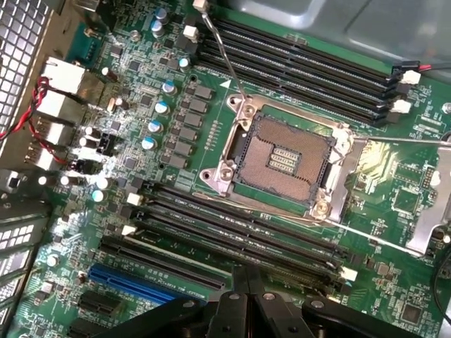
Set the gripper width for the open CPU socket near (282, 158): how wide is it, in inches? ~3.3 in.
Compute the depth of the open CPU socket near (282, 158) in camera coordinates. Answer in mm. ~196 mm.
